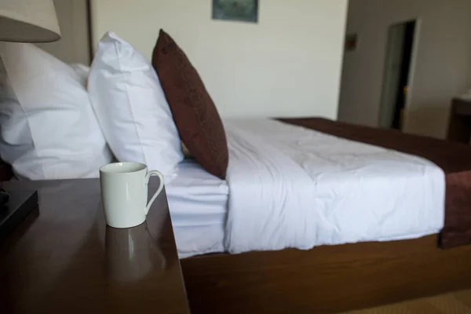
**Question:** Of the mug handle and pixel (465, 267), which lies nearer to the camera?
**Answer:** The mug handle.

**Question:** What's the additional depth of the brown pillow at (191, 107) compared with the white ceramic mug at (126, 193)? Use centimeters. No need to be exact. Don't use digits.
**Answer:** Thirty-seven centimetres.

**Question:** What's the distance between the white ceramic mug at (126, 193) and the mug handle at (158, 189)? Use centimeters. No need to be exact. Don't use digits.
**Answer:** Nine centimetres.

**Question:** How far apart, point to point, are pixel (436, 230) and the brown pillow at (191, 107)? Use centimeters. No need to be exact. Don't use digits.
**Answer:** Seventy-five centimetres.

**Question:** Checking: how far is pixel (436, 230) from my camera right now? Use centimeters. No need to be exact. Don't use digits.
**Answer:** One hundred thirty centimetres.

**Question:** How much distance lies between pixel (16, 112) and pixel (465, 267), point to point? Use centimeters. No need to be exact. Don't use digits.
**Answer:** One hundred twenty-five centimetres.

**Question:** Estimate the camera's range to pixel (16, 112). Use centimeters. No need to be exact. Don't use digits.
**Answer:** One hundred two centimetres.

